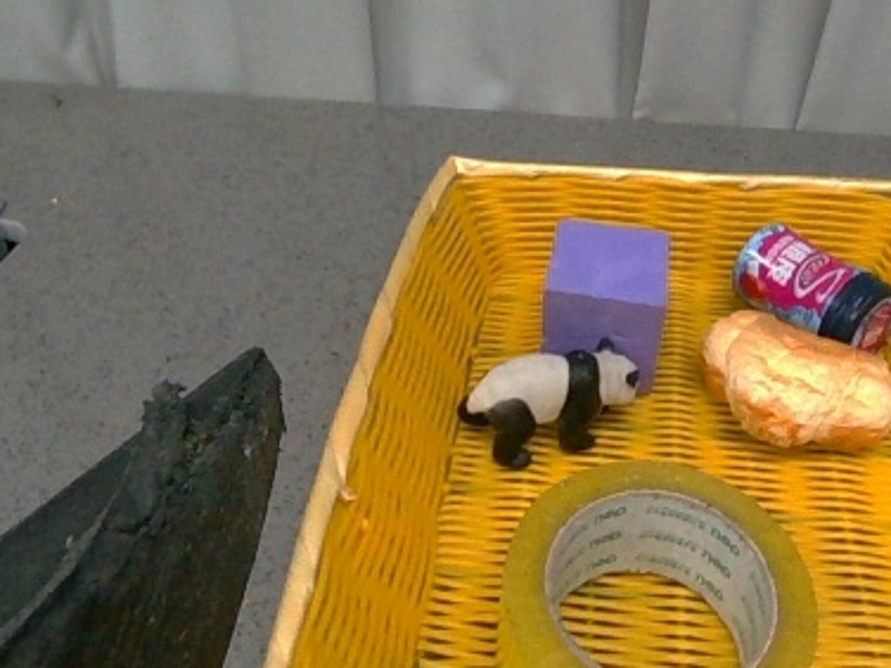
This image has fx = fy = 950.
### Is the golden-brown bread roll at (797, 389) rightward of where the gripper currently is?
yes

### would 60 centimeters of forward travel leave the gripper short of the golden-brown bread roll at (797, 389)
no

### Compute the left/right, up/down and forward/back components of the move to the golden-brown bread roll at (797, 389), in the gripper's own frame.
right by 8.8 centimeters / down by 21.5 centimeters / forward by 24.7 centimeters

